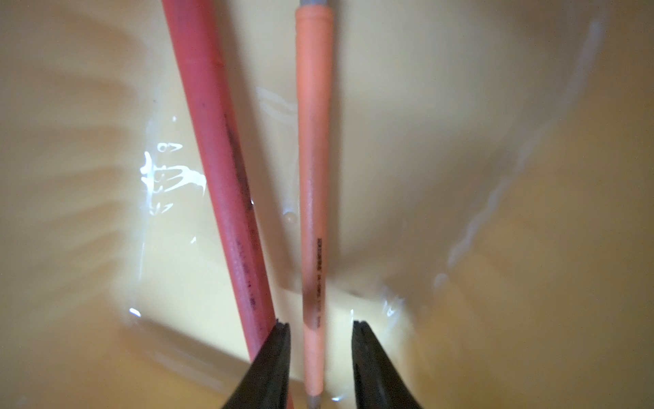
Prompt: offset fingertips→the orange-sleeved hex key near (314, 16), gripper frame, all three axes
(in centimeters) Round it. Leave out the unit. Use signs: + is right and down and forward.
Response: [0, -10, 2]

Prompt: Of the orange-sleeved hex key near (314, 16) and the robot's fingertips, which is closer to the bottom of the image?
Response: the robot's fingertips

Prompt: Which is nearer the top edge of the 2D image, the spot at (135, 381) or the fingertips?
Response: the fingertips

